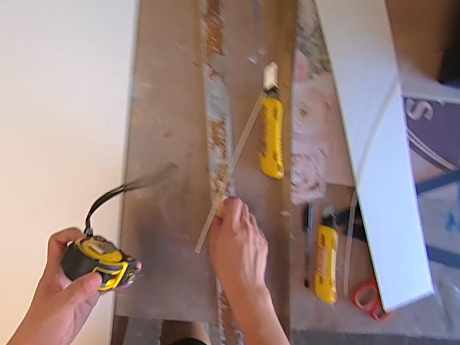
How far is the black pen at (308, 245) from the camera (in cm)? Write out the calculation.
Edges: (308, 202), (308, 288)
Actual span parallel to the image plane: about 14.7 cm
Span in the image = 288 - 202 = 86 px
Focal length: about 300 px
Distance from the camera = focal length * actual span / span in the image = 300 * 14.7 / 86 = 51.3 cm
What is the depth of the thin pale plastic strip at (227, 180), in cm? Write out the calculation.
Edges: (263, 90), (195, 253)
Actual span parallel to the image plane: about 29.1 cm
Span in the image = sqrt((263 - 195)^2 + (253 - 90)^2) = 177 px
Distance from the camera = focal length * actual span / span in the image = 300 * 29.1 / 177 = 49.3 cm
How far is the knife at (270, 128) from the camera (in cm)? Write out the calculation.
Edges: (269, 63), (272, 178)
Actual span parallel to the image plane: about 18.8 cm
Span in the image = sqrt((272 - 269)^2 + (178 - 63)^2) = 115 px
Distance from the camera = focal length * actual span / span in the image = 300 * 18.8 / 115 = 49.0 cm
